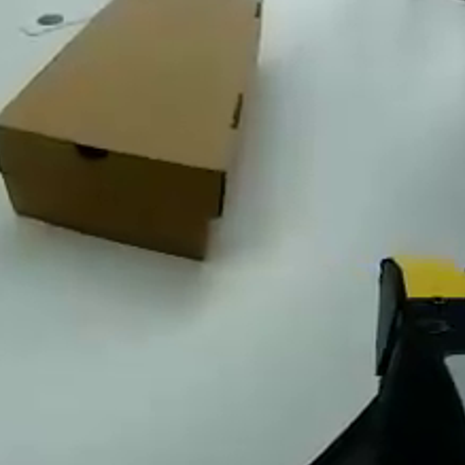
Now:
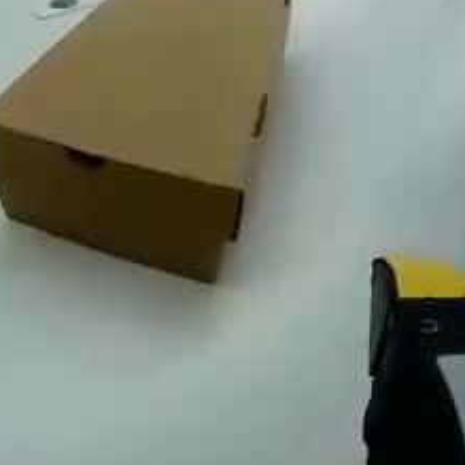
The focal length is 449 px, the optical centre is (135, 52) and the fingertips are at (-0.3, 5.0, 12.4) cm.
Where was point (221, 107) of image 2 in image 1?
[204, 104]
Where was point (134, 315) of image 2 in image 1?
[133, 291]
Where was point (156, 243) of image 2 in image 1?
[150, 226]
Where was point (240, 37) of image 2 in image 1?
[219, 46]
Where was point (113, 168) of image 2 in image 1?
[114, 159]
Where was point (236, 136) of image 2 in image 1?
[219, 127]
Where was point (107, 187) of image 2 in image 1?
[107, 179]
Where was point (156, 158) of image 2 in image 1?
[151, 148]
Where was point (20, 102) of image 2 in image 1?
[27, 108]
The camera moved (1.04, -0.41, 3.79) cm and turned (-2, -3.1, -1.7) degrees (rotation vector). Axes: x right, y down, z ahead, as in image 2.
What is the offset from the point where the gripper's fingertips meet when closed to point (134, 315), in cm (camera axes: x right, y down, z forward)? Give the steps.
Same point in image 1: (133, 291)
Lens distortion: too large to triangulate
Estimated depth ≈ 22.4 cm
Right of the camera ≈ -0.1 cm
Down from the camera ≈ 14.9 cm
From the fingertips = (right, down, depth) − fingertips = (-0.1, 14.9, 22.4) − (-0.3, 5.0, 12.4) = (0.2, 9.9, 10.0) cm
Would closing now pinch that exact spot? no
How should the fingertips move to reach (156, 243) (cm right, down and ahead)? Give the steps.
Same point in image 1: (150, 226)
Lens distortion: large, but it mostly cancels out here
With the camera's turn undone = (150, 226) rotated by (2, 3.1, 1.7) degrees = (169, 209)
Parallax in y = 209 − 243 = -34 px
Pixels from centre = 209 − 52 = 157 px
Depth = (focal length × move down − pixels from centre × move ahead) / parallax = (449 × (-0.41) − 157 × 3.79) / (-34) = (-184.09 − 595.03) / (-34) = -779.12 / (-34) = 22.9 cm
Right of the camera ≈ 1.1 cm
Down from the camera ≈ 10.4 cm
From the fingertips = (right, down, depth) − fingertips = (1.1, 10.4, 22.9) − (-0.3, 5.0, 12.4) = (1.4, 5.4, 10.5) cm
Would closing now pinch that exact spot? no
